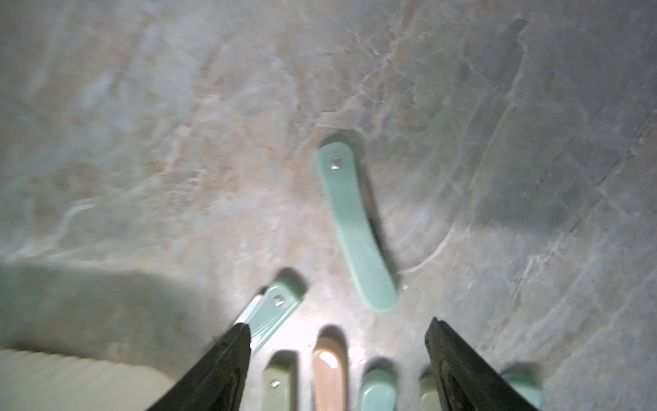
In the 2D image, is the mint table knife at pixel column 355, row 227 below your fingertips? No
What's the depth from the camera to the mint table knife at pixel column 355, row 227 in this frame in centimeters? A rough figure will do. 14 centimeters
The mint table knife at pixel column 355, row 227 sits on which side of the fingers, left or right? Right
